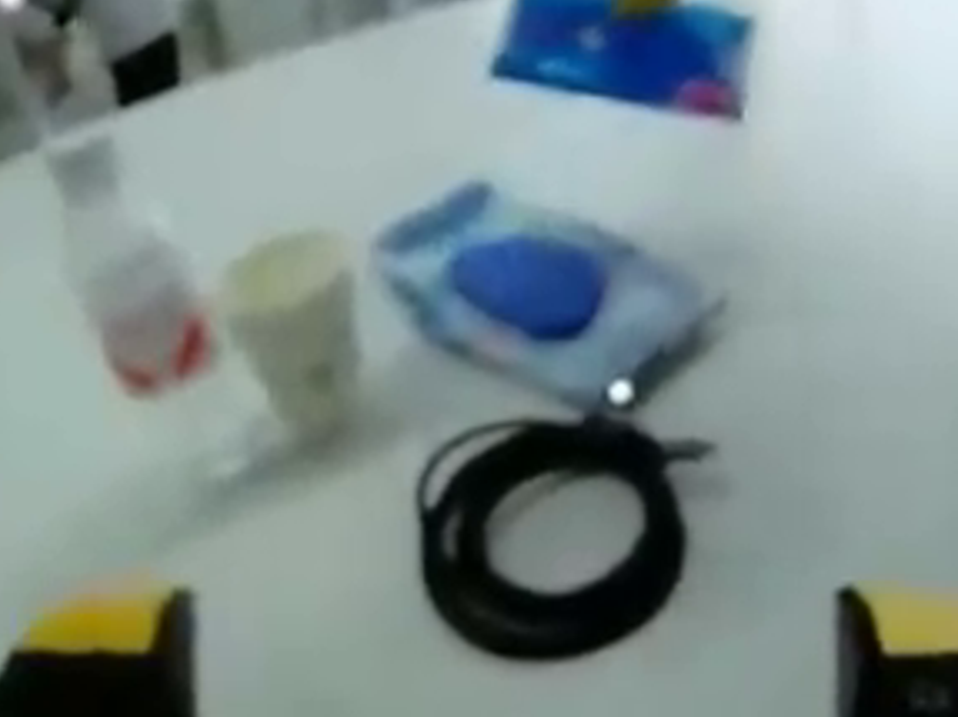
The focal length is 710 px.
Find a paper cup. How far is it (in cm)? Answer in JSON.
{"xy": [288, 288], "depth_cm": 30.7}
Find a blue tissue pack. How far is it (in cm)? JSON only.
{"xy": [672, 55], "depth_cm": 34.5}
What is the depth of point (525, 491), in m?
0.300
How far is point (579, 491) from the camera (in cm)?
29.7
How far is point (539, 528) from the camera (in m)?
0.282
